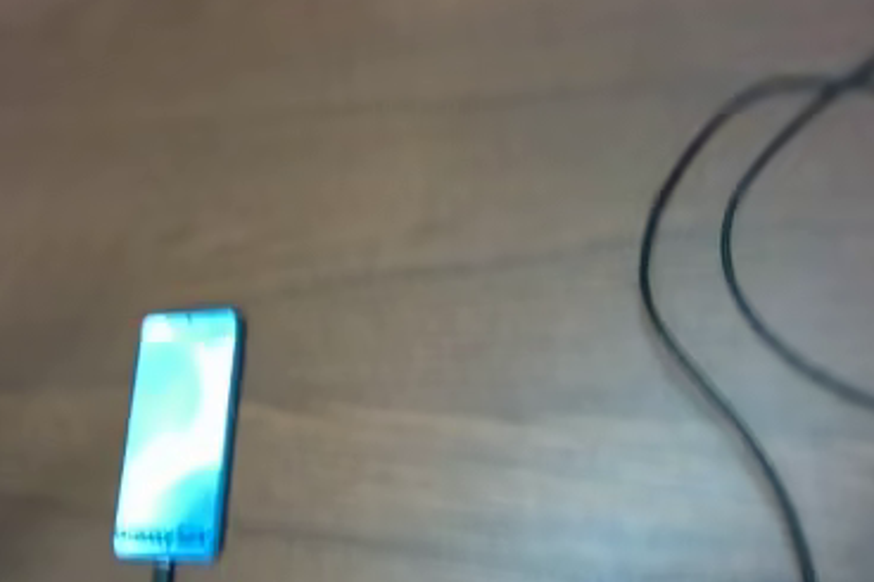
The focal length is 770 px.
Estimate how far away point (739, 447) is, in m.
0.40
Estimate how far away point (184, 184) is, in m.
0.55
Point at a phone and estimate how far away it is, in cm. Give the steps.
Location: (181, 426)
Edge pixels: (165, 561), (193, 309)
Size in pixels = √((193 − 165)² + (561 − 309)²) = 254 px
Real size ≈ 16.1 cm
Distance = focal length × real size / size in pixels = 770 × 16.1 / 254 = 48.8 cm
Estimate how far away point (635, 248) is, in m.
0.44
